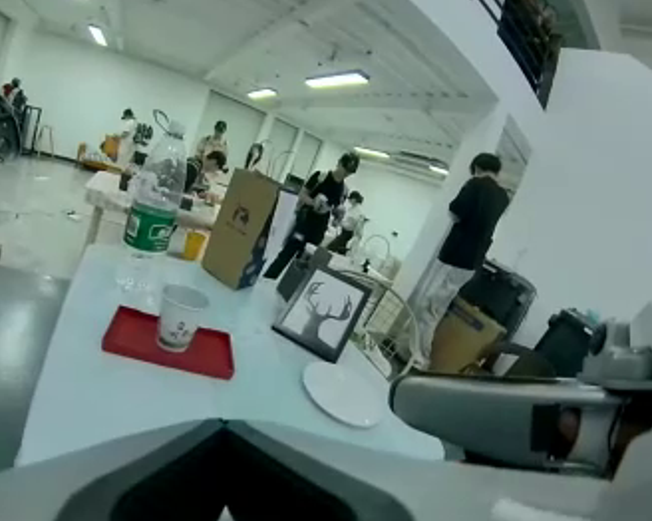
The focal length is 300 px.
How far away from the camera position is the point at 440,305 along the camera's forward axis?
2310 mm

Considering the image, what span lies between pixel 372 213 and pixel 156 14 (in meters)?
4.52

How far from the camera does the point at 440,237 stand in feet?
8.71

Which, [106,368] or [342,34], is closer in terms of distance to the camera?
[106,368]

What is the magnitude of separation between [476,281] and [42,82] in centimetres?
643.2

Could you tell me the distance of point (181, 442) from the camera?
0.08 metres

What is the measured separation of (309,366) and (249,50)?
162.75 inches

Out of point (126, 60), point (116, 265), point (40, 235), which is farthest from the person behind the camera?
point (126, 60)

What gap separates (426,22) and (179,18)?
306.4cm

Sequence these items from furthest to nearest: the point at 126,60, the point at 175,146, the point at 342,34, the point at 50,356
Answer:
the point at 126,60 → the point at 342,34 → the point at 175,146 → the point at 50,356

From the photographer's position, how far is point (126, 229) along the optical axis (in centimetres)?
44.5

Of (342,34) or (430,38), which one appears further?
(342,34)

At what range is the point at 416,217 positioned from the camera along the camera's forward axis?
16.772 feet

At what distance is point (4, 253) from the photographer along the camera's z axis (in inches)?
54.35

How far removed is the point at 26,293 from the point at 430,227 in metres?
3.00

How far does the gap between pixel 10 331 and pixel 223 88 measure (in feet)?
16.18

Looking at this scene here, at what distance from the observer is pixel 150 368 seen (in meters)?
0.34

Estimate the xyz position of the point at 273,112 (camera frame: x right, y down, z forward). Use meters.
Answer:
(-0.764, -2.499, 4.763)

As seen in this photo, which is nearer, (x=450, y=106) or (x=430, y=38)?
(x=430, y=38)

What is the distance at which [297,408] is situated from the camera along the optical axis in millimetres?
422

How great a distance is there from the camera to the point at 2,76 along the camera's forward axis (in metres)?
2.53

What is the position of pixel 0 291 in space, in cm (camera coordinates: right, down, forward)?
(-153.6, 14.5, 88.7)

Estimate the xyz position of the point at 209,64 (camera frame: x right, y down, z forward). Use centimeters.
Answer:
(-169.5, -329.7, 422.2)
